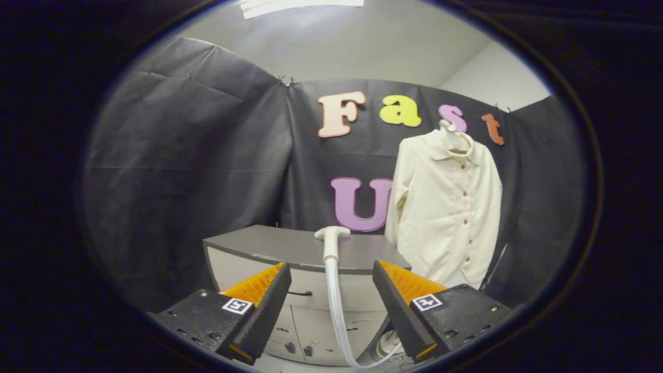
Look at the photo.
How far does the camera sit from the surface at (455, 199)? 42.8 cm.
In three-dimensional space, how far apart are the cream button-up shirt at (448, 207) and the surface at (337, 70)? 158.2 cm.
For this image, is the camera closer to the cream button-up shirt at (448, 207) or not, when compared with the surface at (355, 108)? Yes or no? Yes.
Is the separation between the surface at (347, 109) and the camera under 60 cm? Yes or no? No.
